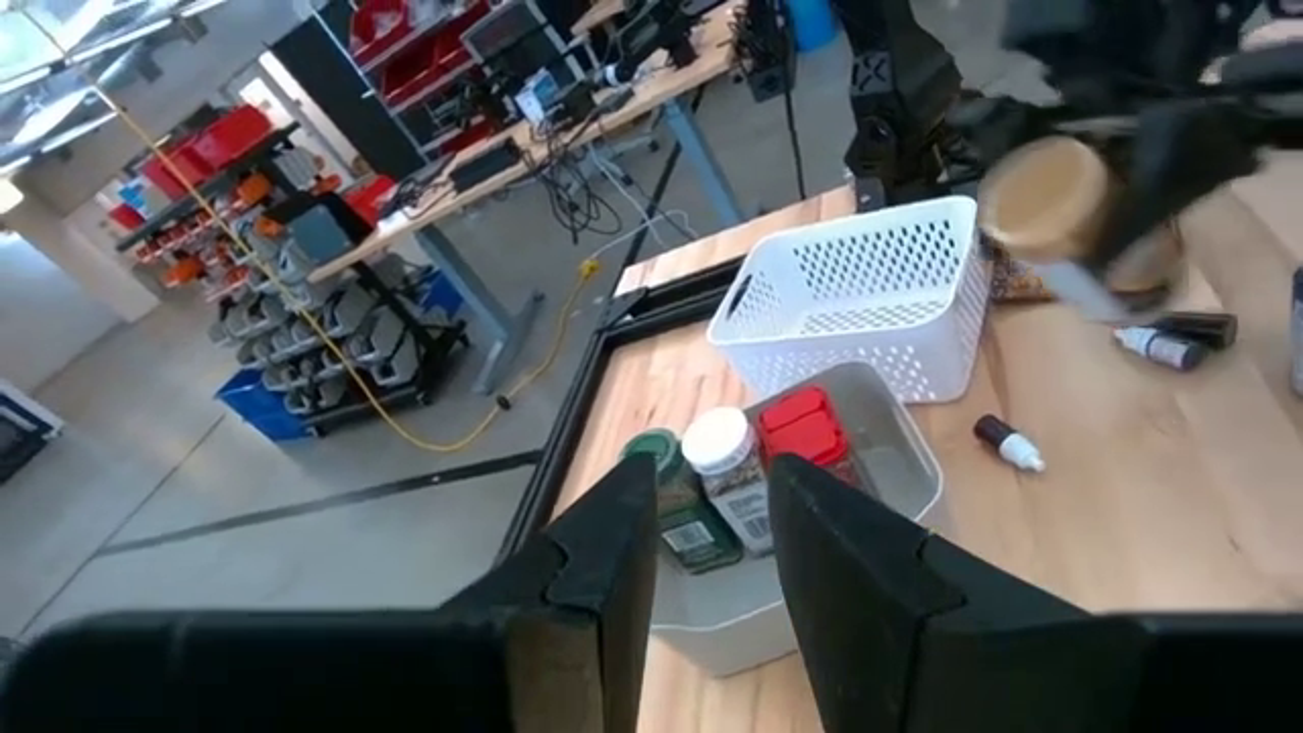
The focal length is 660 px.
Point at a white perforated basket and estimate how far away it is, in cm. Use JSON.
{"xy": [862, 286], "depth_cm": 59.6}
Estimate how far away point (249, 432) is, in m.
4.038
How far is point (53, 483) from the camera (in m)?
4.959
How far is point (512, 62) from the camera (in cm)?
362.8
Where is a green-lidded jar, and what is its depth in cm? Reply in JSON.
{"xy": [699, 538], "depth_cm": 44.7}
